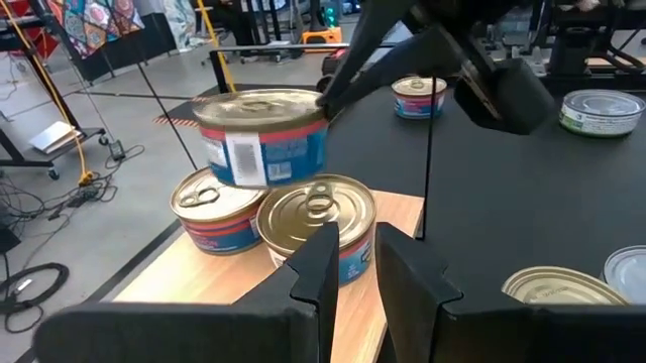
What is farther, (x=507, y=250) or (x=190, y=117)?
(x=190, y=117)

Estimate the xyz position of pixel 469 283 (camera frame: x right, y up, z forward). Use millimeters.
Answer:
(29, -20, 65)

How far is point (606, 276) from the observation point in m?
0.224

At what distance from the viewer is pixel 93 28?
4091mm

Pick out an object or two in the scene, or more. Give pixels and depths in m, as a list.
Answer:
- blue-and-red-labelled tin [263,136]: 0.182 m

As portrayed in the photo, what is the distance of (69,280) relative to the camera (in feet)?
4.995

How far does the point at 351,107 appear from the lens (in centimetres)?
60.3

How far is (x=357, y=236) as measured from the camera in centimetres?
21.4

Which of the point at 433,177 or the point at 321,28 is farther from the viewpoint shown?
the point at 321,28

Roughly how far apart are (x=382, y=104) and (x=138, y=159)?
7.881ft

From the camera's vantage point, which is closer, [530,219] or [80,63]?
[530,219]

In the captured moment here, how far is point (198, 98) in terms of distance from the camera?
3438mm

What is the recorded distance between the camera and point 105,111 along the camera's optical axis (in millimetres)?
3497

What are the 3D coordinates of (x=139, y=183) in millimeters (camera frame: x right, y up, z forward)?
(-1245, 12, 2176)

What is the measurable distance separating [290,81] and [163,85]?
1.793 m

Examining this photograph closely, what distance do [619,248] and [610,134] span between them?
0.215m

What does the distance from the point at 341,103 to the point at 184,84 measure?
426.1 centimetres

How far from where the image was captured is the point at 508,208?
0.340 metres
